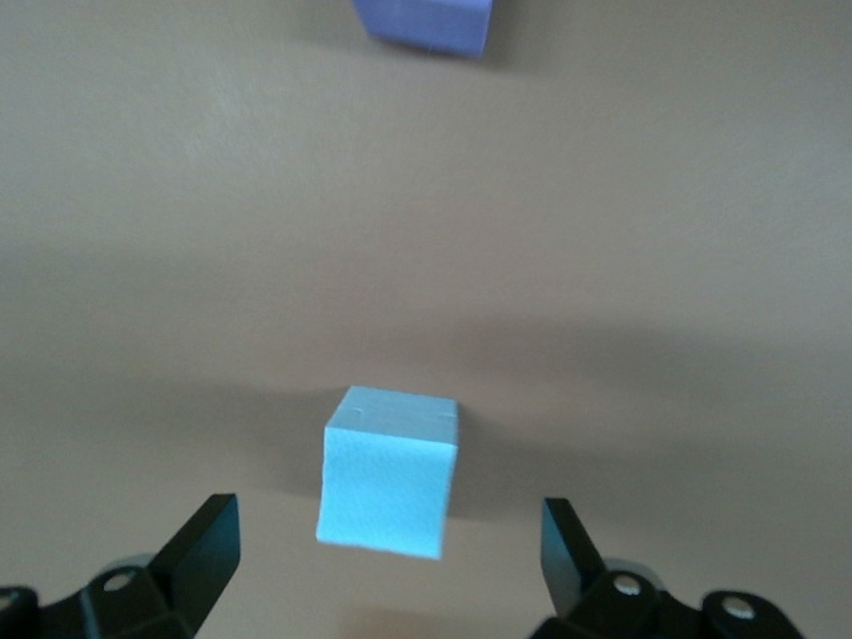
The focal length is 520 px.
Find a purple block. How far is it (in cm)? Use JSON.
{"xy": [422, 24], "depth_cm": 22.6}
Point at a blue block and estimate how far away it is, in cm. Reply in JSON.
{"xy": [389, 467], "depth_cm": 23.0}
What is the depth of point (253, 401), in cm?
29.5
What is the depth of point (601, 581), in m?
0.108
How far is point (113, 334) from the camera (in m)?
0.291
